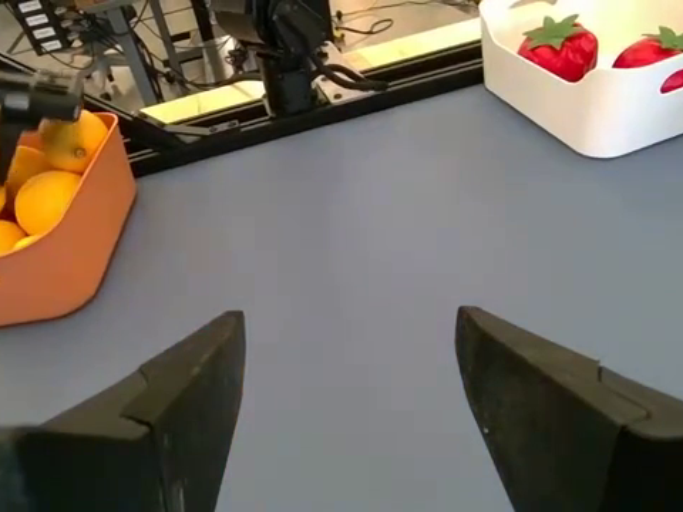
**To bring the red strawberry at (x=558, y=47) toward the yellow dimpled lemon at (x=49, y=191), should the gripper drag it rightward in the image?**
No.

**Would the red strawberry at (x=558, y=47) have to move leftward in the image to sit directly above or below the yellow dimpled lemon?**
Yes.

